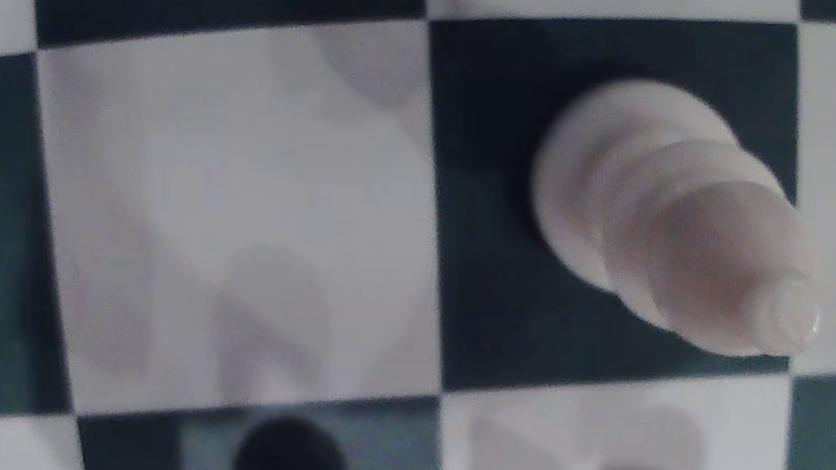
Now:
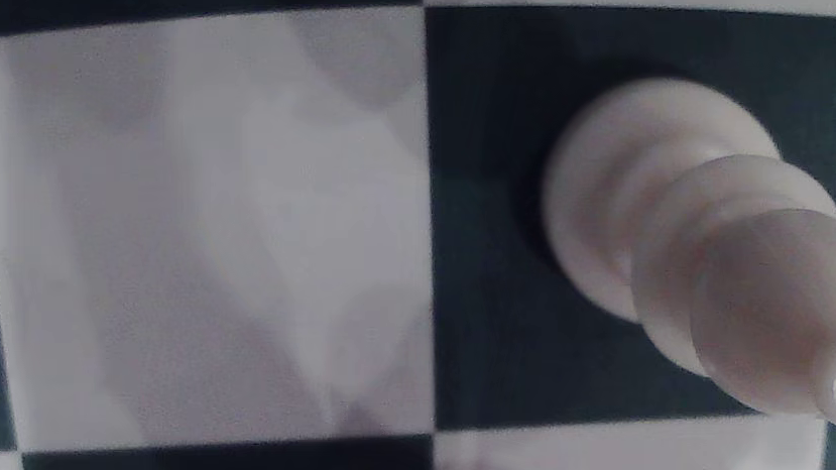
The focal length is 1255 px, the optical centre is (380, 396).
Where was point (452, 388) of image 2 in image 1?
[456, 355]
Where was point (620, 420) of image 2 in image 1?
[605, 382]
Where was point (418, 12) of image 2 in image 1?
[422, 25]
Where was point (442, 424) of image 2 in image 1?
[448, 386]
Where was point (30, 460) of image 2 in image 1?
[84, 422]
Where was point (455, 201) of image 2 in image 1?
[456, 189]
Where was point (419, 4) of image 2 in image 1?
[423, 18]
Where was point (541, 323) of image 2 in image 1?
[533, 295]
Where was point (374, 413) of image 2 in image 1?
[387, 376]
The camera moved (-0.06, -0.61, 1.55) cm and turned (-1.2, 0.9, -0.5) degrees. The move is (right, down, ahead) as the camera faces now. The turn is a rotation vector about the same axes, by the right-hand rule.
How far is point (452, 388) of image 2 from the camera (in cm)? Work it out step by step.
Same point in image 1: (456, 355)
Lens distortion: small
Without the rotation = (456, 355) rotated by (1.2, -0.9, 0.5) degrees = (437, 329)
Shift in y = 329 - 388 = -59 px
Pixels from centre = 329 - 396 = -67 px
Depth = (focal length * move down - pixels from centre * move ahead) / shift = (1255 * (-0.61) - (-67) * 1.55) / (-59) = (-765.55 - (-103.85)) / (-59) = -661.7 / (-59) = 11.2 cm
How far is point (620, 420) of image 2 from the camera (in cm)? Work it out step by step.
Same point in image 1: (605, 382)
Lens distortion: small
Without the rotation = (605, 382) rotated by (1.2, -0.9, 0.5) degrees = (585, 358)
Shift in y = 358 - 420 = -62 px
Pixels from centre = 358 - 396 = -38 px
Depth = (focal length * move down - pixels from centre * move ahead) / shift = (1255 * (-0.61) - (-38) * 1.55) / (-62) = (-765.55 - (-58.9)) / (-62) = -706.65 / (-62) = 11.4 cm
